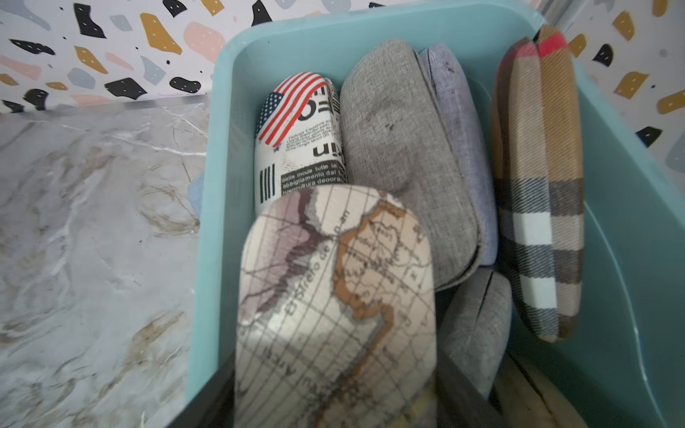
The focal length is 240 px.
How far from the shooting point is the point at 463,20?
0.578 feet

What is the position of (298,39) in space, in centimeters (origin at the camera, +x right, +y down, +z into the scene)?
(-2.9, -12.0, 17.8)

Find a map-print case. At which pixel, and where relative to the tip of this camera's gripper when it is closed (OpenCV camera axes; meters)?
(334, 303), offset (-0.002, -0.029, -0.033)

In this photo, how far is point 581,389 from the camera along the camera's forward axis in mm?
134

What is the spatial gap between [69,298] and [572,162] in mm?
467

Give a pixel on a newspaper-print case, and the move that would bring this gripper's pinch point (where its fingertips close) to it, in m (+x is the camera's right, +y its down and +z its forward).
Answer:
[300,148], offset (-0.024, -0.088, 0.054)

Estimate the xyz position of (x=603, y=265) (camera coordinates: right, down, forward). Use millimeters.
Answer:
(138, 26, 125)

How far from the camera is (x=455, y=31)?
182 millimetres

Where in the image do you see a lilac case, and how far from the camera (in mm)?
(459, 129), 149 mm

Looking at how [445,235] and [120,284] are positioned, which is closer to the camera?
[445,235]

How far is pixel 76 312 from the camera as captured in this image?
272mm

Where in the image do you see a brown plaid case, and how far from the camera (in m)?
(537, 186), 0.114 m

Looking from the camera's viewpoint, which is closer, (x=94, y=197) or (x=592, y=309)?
(x=592, y=309)

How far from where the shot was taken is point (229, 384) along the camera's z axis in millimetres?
70

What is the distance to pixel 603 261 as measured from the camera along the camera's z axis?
0.409ft

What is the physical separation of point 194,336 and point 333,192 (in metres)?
0.095

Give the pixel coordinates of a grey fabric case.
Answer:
(404, 155)

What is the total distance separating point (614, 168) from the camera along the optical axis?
12.3 cm

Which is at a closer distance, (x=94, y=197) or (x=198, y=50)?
(x=94, y=197)

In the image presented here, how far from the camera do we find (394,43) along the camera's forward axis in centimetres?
16.0

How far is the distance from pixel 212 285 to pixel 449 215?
116 millimetres

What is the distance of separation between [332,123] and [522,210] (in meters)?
0.116
